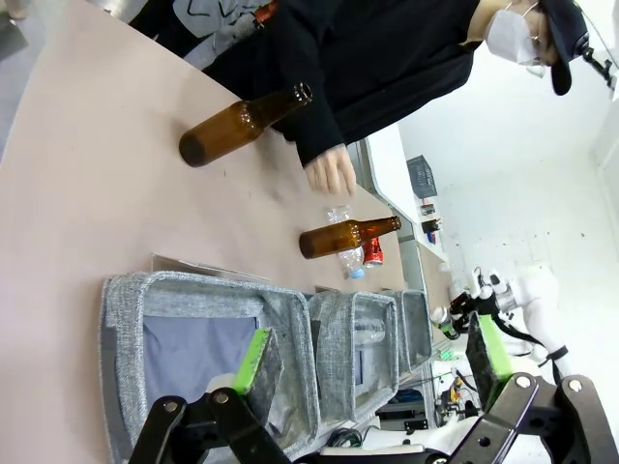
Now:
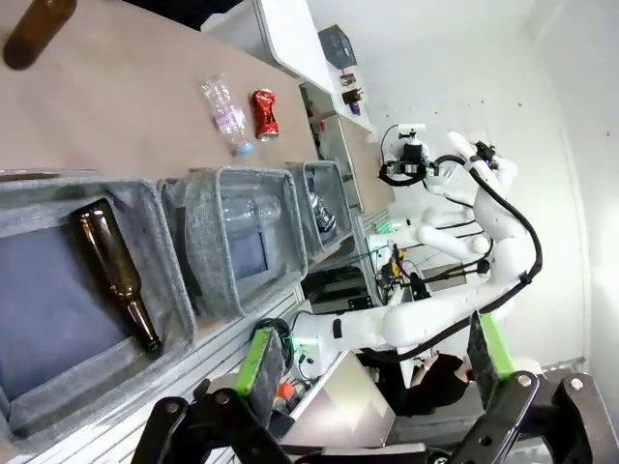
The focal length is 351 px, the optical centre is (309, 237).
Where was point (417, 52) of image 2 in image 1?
[489, 183]
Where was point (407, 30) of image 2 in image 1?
[482, 161]
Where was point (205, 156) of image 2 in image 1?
[326, 276]
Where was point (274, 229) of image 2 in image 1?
[373, 348]
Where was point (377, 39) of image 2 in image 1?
[453, 168]
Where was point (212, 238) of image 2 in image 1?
[341, 351]
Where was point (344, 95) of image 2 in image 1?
[423, 224]
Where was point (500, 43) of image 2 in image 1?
[567, 173]
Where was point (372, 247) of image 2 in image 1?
[436, 373]
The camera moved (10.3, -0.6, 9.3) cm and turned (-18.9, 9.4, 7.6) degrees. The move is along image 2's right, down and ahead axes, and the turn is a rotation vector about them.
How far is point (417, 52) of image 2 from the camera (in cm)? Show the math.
Match in image 1: (489, 183)
Lens distortion: too large to triangulate
Depth by eye ≈ 308.5 cm
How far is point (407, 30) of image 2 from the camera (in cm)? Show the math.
Match in image 1: (482, 161)
Lens distortion: too large to triangulate
Depth by eye ≈ 280.6 cm
